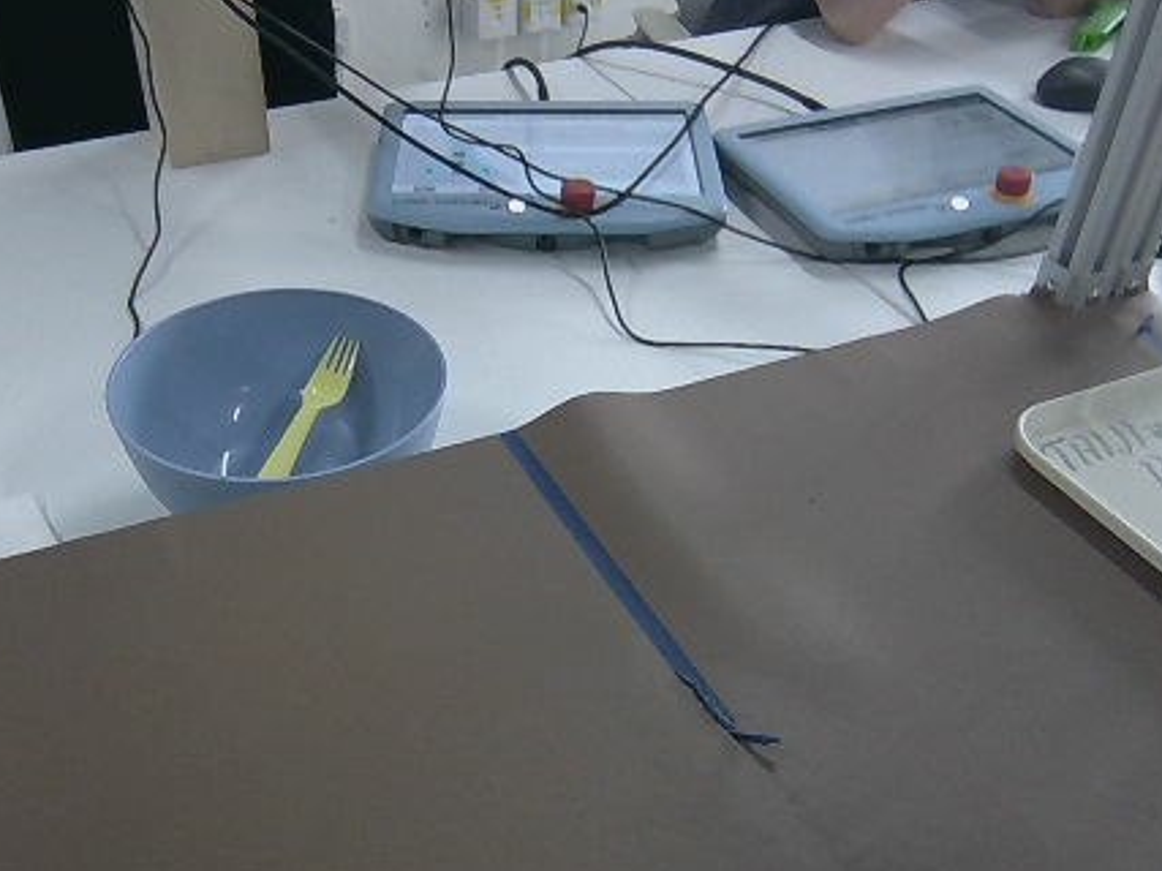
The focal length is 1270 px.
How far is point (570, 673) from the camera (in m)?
0.56
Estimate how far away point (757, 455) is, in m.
0.67
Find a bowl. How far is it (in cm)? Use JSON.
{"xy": [202, 387], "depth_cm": 77.8}
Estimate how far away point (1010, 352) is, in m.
0.74
